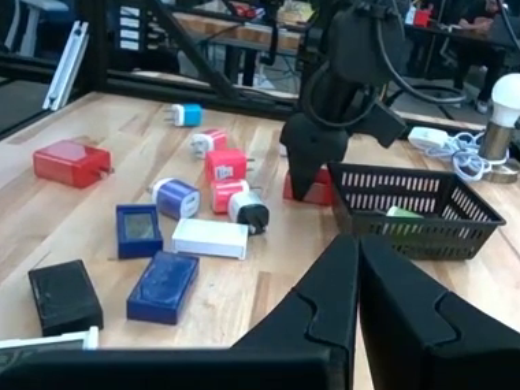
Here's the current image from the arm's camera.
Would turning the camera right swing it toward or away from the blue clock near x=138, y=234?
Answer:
Away from.
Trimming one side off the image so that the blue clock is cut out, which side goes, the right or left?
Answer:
Left.
